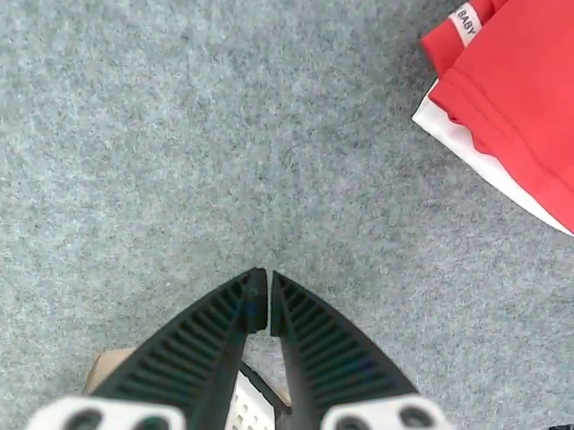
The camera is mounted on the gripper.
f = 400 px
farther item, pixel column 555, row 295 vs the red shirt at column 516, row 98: Pixel column 555, row 295
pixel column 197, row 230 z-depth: 0.24 meters
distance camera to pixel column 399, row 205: 0.24 meters
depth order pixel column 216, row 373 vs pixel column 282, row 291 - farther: Pixel column 282, row 291
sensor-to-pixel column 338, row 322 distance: 0.11 meters
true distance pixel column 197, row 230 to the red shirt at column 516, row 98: 0.18 meters
